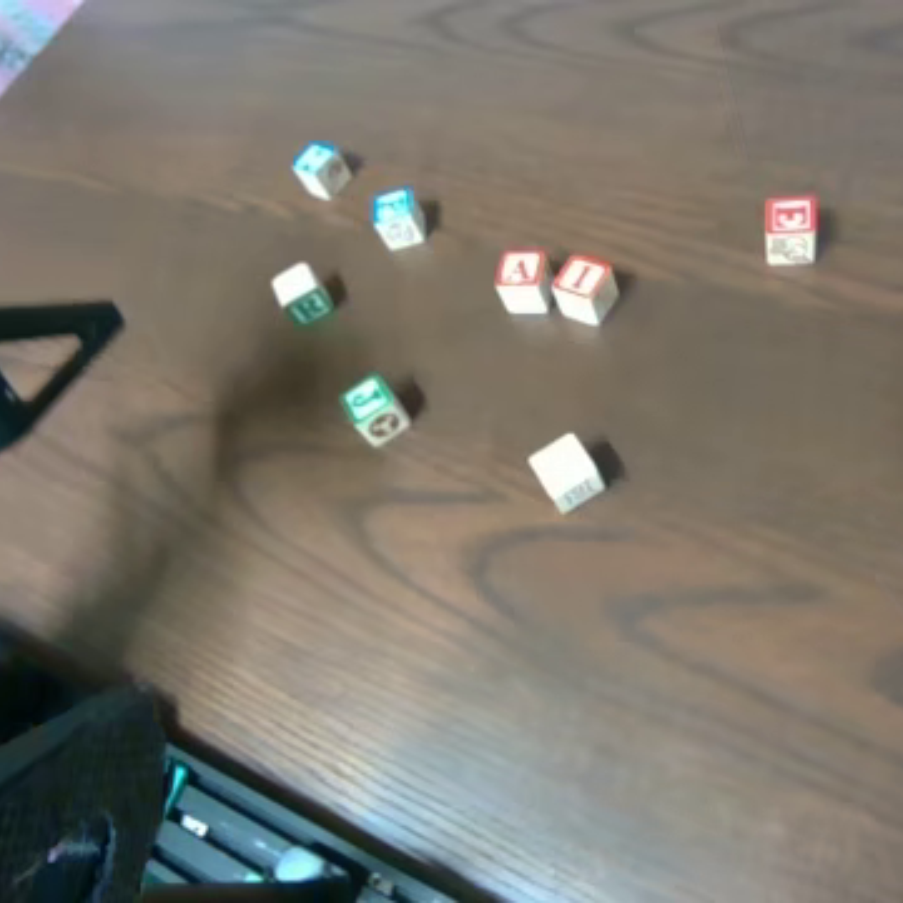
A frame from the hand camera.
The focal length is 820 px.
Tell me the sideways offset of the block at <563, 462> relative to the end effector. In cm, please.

Right by 0.7 centimetres.

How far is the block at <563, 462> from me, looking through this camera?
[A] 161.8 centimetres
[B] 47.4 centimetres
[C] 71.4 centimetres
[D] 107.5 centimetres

[B]

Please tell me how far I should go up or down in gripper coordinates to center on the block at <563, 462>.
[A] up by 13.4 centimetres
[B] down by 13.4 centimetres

[B]

